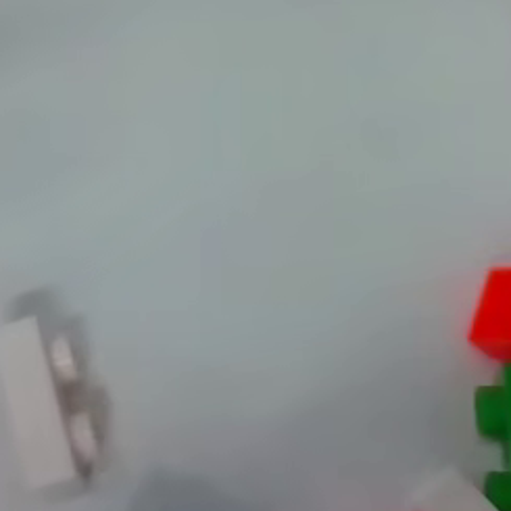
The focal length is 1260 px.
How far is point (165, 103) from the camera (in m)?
0.273
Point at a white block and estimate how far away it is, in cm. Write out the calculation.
Position in the image: (36, 409)
Opposite edges: (13, 321), (55, 484)
Apparent span = sqrt((55 - 13)**2 + (484 - 321)**2) = 168 px
Physical span ~ 3.3 cm
Distance = focal length * physical span / apparent span = 1260 * 3.3 / 168 = 24.8 cm
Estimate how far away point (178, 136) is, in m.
0.269
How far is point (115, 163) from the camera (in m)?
0.268
